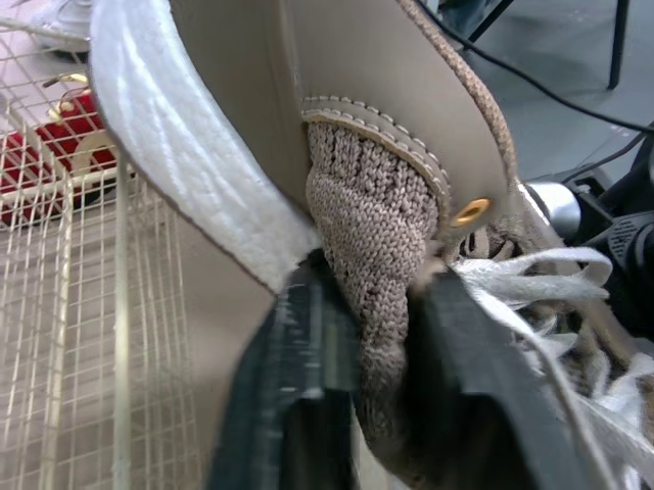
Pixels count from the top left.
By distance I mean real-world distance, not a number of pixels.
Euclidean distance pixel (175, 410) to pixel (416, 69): 21 cm
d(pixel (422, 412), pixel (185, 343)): 19 cm
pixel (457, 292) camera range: 7 cm
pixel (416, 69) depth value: 7 cm
